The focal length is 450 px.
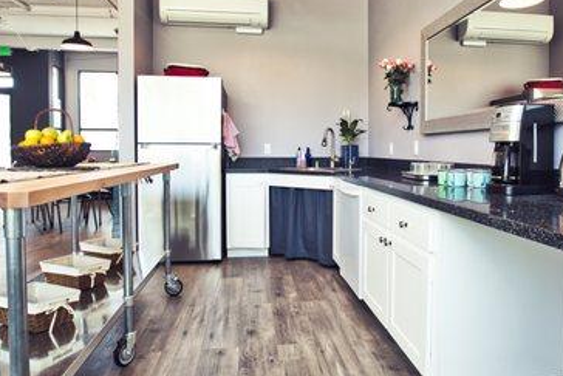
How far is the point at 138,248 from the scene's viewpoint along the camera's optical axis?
4.03 metres

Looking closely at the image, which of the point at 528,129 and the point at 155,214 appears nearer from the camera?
the point at 528,129

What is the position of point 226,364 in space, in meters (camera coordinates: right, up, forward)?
(-0.26, -0.87, 2.29)

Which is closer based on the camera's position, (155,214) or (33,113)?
(155,214)

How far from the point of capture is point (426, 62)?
3.16 meters

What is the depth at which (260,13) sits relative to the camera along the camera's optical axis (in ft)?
14.3

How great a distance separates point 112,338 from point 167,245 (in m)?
0.73

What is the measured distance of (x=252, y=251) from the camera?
4.43 meters

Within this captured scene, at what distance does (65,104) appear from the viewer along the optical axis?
33.3 ft

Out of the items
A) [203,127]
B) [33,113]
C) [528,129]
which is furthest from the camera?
[33,113]

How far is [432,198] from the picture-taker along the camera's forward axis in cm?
173

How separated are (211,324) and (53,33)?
26.5ft

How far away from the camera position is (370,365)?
7.23 feet

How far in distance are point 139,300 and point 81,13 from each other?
6185 millimetres

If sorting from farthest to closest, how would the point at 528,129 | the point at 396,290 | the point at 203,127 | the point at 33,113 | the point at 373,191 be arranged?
the point at 33,113 > the point at 203,127 > the point at 373,191 > the point at 396,290 > the point at 528,129

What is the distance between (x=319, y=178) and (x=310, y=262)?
85cm

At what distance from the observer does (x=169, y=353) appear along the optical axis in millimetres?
2440

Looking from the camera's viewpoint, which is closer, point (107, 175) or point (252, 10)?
point (107, 175)

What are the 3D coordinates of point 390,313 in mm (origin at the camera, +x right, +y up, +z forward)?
(565, -639, 2277)

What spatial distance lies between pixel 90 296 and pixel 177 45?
298 centimetres

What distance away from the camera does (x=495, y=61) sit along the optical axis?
2.28 metres

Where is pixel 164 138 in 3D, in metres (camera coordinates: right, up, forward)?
(-1.01, 0.44, 4.06)

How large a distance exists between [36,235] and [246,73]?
337 centimetres
